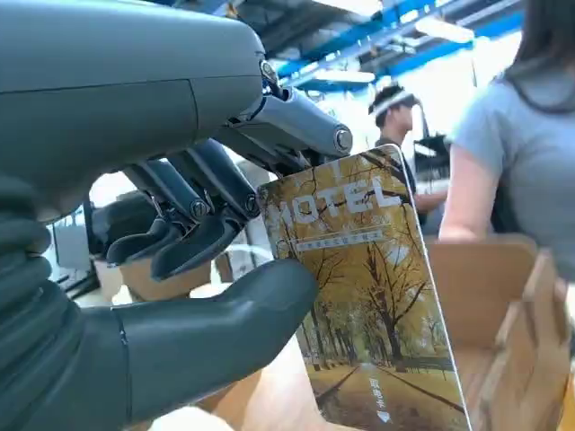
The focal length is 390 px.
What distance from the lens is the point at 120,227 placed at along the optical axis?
66.5cm

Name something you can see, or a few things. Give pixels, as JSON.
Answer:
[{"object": "card", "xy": [362, 296]}]

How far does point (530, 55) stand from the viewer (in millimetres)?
579

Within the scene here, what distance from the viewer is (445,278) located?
19.9cm

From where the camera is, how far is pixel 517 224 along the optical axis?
60.4 centimetres

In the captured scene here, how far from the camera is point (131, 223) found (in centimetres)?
66.5

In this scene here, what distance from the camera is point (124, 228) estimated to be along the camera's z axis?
2.182 ft

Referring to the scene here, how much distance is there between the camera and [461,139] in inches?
23.86
